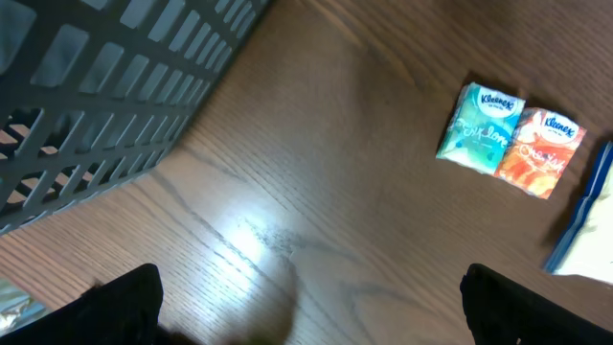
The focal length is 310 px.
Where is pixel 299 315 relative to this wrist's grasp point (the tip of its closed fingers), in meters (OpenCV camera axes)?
(-0.009, 0.124, 0.248)

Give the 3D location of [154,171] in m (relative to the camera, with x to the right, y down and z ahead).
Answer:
(-0.168, -0.002, 0.337)

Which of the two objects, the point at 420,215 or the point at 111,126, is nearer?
the point at 111,126

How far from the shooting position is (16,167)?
13.8 cm

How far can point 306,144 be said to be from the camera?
0.324 meters

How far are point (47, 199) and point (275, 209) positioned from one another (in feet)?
0.643

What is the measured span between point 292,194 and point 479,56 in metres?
0.233

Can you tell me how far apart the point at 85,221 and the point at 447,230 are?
398mm

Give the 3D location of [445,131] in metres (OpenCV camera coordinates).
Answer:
(0.139, -0.042, 0.315)

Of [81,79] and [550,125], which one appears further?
[550,125]

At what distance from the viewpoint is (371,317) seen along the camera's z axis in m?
0.339

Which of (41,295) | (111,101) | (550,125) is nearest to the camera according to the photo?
(111,101)

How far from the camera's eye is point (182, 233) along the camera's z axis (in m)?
0.342

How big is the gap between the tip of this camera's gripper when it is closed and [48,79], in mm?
130

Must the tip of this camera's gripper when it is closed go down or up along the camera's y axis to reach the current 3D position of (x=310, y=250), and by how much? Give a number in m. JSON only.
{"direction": "down", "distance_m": 0.049}

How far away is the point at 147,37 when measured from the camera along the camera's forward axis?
16.2 cm

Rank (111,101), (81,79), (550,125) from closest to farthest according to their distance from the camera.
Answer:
(81,79)
(111,101)
(550,125)

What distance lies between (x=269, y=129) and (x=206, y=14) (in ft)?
0.449

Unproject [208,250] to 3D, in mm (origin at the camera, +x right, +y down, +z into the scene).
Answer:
(-111, 85, 342)

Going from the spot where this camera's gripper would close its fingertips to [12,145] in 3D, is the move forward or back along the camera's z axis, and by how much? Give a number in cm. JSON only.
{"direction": "forward", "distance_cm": 4.0}

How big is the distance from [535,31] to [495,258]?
23.1 centimetres

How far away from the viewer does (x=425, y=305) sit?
0.334 meters

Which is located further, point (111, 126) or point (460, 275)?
point (460, 275)

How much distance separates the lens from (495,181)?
0.316m

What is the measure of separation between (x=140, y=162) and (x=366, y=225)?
0.740 ft

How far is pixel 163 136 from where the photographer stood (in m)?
0.280

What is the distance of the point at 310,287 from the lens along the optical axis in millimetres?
340
